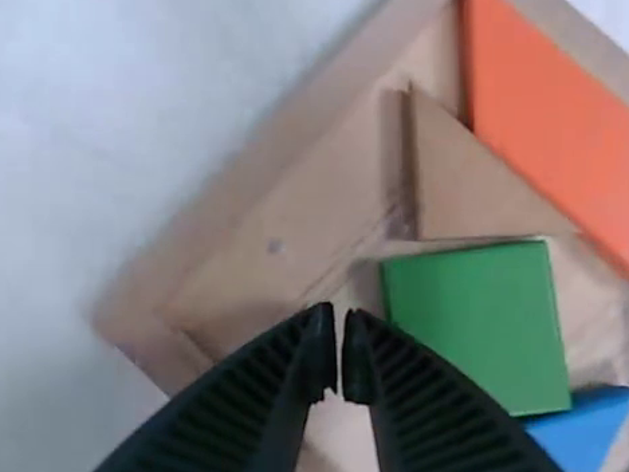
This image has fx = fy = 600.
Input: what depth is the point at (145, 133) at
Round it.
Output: ~14 cm
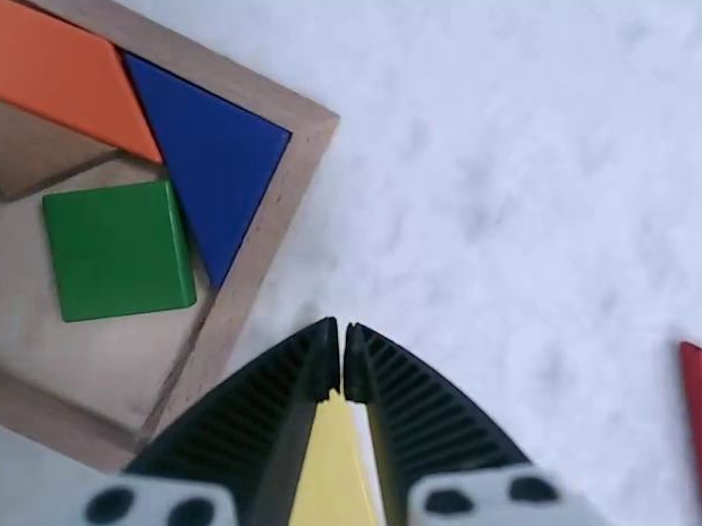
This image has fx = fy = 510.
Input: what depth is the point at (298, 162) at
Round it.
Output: ~14 cm
